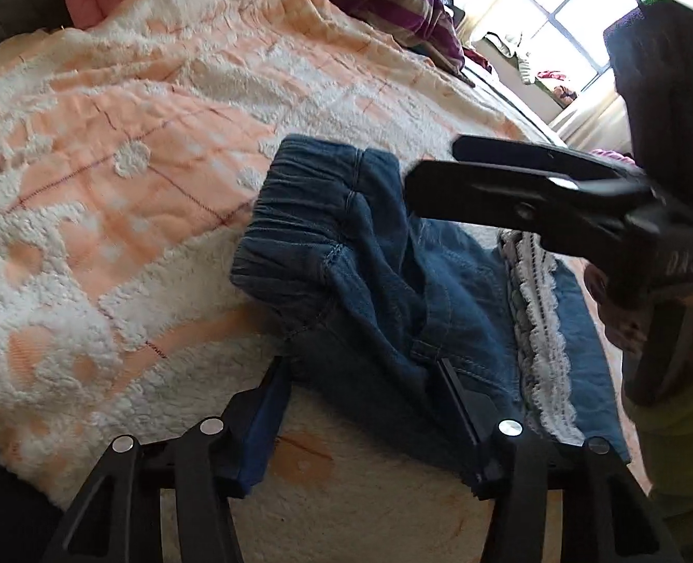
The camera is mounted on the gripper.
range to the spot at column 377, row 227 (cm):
12.3
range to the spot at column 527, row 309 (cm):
19.3
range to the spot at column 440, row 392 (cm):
9.7
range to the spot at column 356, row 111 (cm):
29.5
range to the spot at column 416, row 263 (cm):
12.9
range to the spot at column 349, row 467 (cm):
11.0
